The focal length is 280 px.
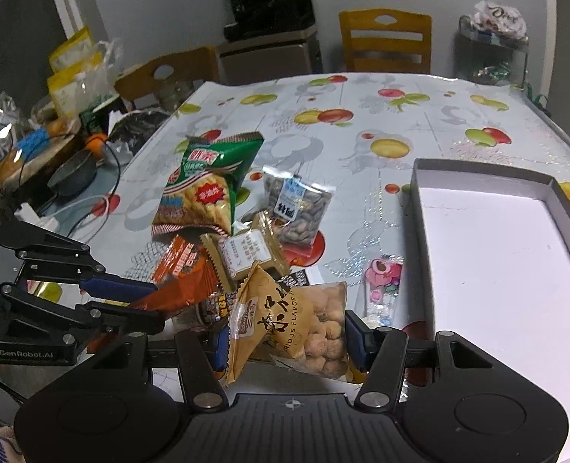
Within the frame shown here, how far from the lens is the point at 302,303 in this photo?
13.5cm

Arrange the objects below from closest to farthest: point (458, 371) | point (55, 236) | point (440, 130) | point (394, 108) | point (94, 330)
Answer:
point (458, 371)
point (94, 330)
point (55, 236)
point (440, 130)
point (394, 108)

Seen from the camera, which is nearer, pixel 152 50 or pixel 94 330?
pixel 94 330

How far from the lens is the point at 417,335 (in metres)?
0.185

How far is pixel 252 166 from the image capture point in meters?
0.385

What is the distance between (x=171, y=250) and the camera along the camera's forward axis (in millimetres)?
274

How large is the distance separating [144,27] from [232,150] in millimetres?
1728

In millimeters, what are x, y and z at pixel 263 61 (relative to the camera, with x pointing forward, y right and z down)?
(1054, -98, -729)

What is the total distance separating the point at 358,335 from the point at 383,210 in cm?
19.7

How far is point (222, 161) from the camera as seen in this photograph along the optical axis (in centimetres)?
27.7

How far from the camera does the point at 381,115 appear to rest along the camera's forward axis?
429 millimetres

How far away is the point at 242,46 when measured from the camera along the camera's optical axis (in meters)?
1.037

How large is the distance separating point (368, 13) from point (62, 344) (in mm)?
1444

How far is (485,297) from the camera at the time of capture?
0.614 feet

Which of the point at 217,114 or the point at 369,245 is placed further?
the point at 217,114

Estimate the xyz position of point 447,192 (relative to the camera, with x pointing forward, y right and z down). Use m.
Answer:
(0.273, 0.178, -0.045)

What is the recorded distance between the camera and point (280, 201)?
28.2 centimetres

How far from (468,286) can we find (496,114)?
42.3 cm

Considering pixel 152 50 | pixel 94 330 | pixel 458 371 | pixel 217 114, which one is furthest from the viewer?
pixel 152 50

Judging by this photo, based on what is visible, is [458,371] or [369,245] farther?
[369,245]

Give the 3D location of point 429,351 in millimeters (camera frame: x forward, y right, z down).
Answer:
(81, 49, 40)

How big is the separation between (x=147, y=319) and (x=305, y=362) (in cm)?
10.8

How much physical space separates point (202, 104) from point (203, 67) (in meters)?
0.161
